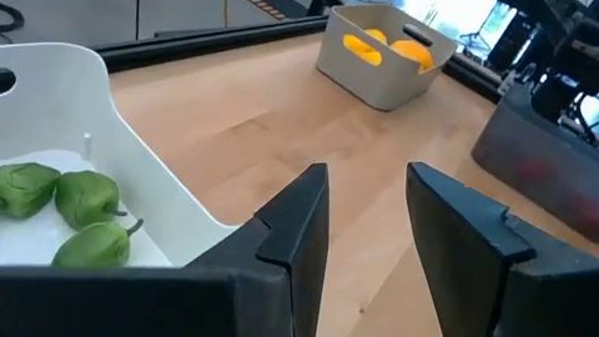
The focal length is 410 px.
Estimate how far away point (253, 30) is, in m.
0.53
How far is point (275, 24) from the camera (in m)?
0.57
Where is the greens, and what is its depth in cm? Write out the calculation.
Position in the image: (61, 199)
Edge pixels: (55, 203), (118, 195)
Size in the image = √((118 − 55)² + (203 − 195)²) = 64 px
Real size ≈ 3.6 cm
Depth = focal length × real size / size in the image = 410 × 3.6 / 64 = 23.1 cm
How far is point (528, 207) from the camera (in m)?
0.46
